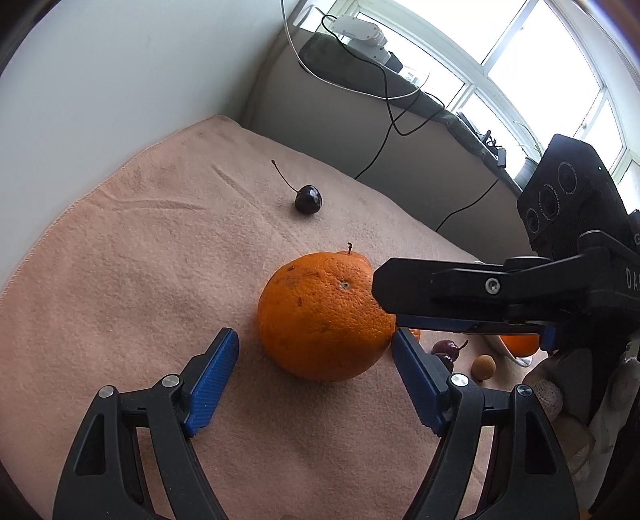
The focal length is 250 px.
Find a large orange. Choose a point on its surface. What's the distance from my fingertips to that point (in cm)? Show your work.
Where the fingertips would meet: pixel (314, 330), depth ≈ 13.1 cm
Large orange: pixel (323, 327), depth ≈ 10.1 cm
Ahead = object depth - fingertip depth = 10.1 - 13.1 = -3.0 cm
Right of the fingertips ≈ 0.4 cm
Down from the fingertips ≈ -0.9 cm
Total distance = √(ahead² + right² + down²) = √((-3.0)² + 0.4² + (-0.9)²) = 3.2 cm
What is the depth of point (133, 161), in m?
0.153
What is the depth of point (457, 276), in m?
0.064
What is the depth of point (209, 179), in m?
0.196
